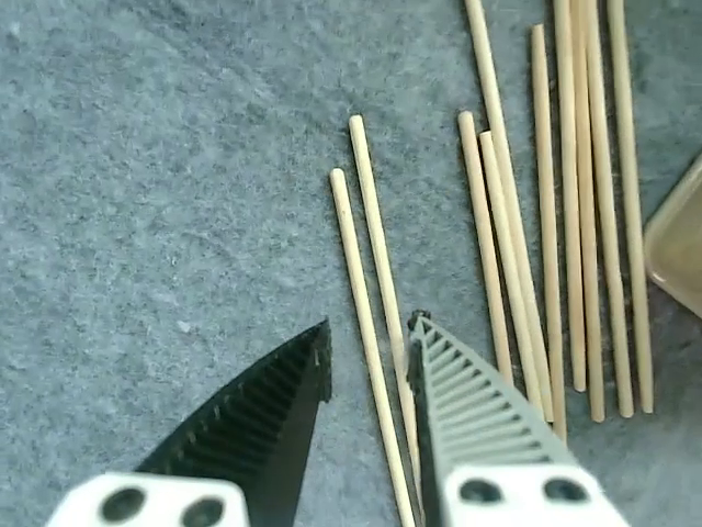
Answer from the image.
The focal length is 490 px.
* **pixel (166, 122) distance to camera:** 19 cm.
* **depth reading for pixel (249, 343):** 20 cm.
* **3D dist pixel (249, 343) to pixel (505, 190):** 12 cm.
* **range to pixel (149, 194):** 19 cm.
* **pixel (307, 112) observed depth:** 19 cm.
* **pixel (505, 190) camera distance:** 20 cm.
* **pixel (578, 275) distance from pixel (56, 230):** 21 cm.
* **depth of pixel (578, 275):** 21 cm.
